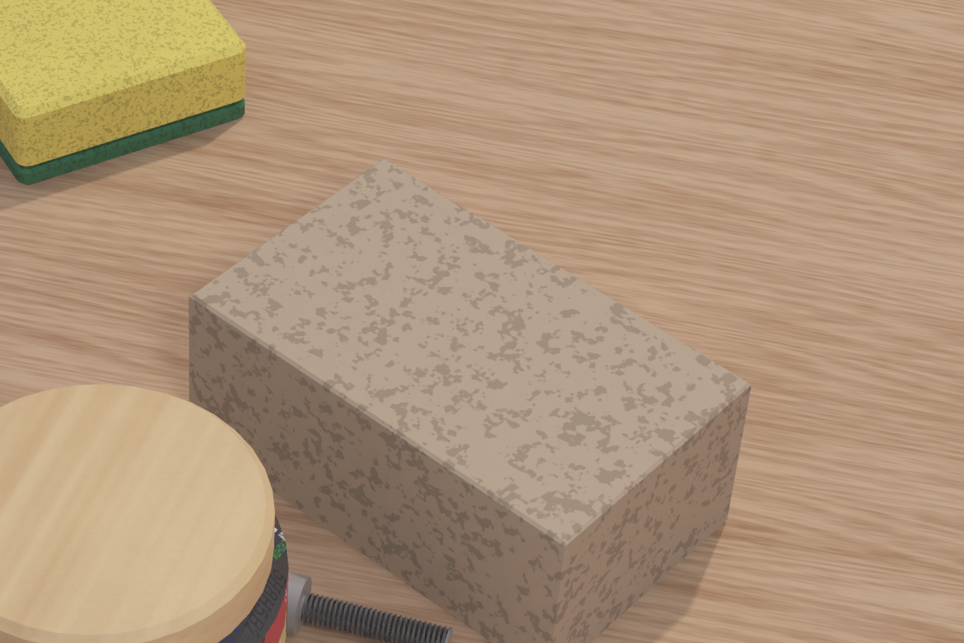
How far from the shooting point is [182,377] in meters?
0.822

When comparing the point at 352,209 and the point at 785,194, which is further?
the point at 785,194

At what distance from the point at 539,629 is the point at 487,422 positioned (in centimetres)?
5.2

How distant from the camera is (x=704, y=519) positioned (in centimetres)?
78.3

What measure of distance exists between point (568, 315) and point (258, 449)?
3.49 inches

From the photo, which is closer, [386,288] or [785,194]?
[386,288]

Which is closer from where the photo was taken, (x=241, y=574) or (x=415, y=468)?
(x=241, y=574)

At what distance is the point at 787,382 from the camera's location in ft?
2.742

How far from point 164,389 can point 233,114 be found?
113 mm

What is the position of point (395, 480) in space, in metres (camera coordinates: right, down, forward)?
(-0.022, 0.040, 0.751)

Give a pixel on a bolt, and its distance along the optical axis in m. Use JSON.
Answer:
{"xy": [355, 617], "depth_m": 0.751}

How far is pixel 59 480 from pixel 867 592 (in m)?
0.229

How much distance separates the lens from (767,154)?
2.970 ft

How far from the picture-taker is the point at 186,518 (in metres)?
0.658

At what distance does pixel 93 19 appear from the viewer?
0.886 metres

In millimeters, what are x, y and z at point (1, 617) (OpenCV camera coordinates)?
(-101, 62, 634)

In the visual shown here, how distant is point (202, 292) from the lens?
0.771 metres

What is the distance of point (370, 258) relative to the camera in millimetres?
784
